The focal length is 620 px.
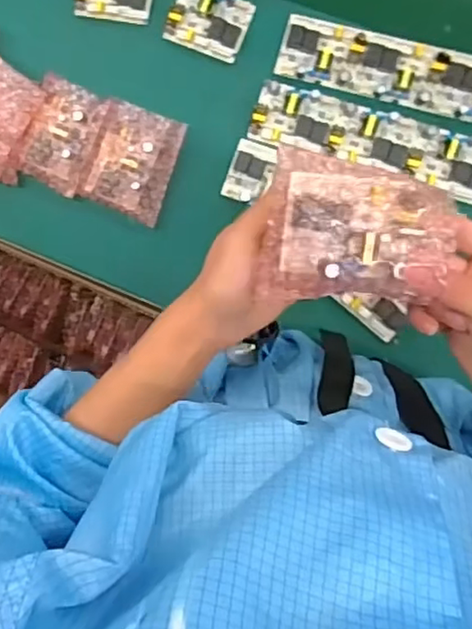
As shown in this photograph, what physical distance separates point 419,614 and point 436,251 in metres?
0.197

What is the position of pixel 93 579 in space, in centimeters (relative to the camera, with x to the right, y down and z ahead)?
(-6.4, 11.5, 27.6)

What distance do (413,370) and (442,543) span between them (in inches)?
15.24

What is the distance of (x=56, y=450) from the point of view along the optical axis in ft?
1.284

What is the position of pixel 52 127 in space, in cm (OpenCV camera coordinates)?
(-19.9, -20.1, 63.8)

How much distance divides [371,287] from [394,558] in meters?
0.162

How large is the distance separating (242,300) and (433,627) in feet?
0.706

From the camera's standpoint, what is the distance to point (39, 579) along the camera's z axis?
0.256 m

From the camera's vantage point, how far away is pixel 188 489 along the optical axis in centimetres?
34.4

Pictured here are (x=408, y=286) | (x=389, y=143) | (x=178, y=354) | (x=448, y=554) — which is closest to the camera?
(x=448, y=554)

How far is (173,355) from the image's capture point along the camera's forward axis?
1.399 feet

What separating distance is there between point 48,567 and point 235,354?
0.968ft

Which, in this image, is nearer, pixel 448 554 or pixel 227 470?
pixel 448 554

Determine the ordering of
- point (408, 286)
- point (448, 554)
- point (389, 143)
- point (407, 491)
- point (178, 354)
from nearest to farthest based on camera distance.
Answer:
point (448, 554), point (407, 491), point (408, 286), point (178, 354), point (389, 143)

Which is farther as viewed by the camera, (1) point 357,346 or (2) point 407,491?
(1) point 357,346

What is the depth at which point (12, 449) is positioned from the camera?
381 millimetres

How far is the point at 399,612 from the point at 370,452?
0.088 m

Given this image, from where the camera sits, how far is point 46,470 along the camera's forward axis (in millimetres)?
391

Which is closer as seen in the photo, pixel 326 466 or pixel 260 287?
pixel 326 466

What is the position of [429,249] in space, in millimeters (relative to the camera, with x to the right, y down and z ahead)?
(111, -40, 383)

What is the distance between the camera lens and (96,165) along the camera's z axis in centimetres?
66.0

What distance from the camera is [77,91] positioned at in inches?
24.79

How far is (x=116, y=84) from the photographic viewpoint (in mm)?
680
